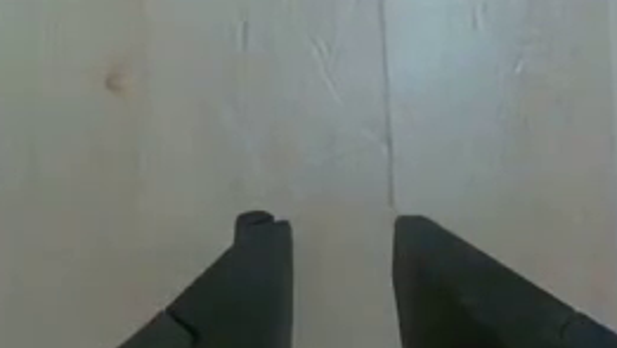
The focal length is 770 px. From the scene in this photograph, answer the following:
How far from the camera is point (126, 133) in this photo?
0.441 ft

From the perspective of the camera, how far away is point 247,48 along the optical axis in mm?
137

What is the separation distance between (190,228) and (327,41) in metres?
0.042

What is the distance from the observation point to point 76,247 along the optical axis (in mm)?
134

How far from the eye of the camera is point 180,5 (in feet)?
0.443

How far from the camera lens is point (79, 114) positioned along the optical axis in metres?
0.133

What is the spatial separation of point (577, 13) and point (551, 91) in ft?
0.052

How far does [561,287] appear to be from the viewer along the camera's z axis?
148 mm

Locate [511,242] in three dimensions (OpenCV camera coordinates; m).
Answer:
(0.037, 0.012, 0.146)

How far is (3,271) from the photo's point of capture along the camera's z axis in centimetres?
13.2

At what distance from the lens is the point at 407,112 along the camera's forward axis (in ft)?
0.466

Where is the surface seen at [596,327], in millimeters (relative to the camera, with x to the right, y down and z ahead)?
(27, 14, 74)

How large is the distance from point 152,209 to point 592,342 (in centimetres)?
8.4

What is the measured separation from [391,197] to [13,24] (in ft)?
0.243

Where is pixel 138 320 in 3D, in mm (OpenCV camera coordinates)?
(-30, 26, 136)

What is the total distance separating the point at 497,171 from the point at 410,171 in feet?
0.055

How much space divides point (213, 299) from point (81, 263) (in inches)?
2.53

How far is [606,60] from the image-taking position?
148 millimetres
